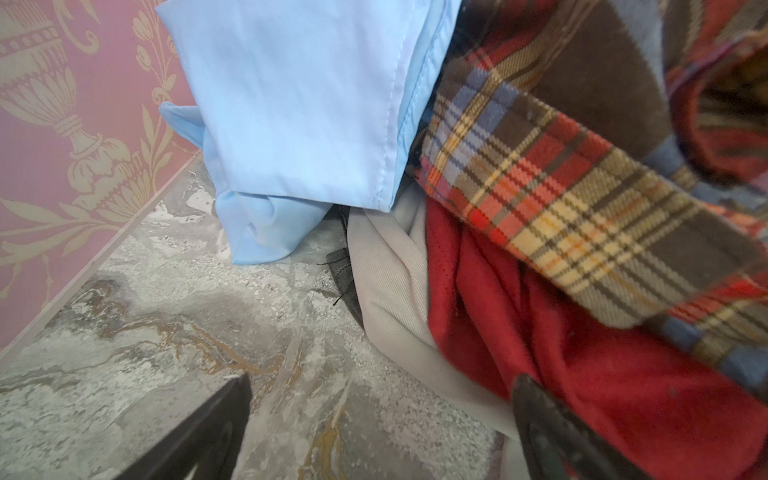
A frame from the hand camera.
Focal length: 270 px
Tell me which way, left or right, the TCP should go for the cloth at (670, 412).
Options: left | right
right
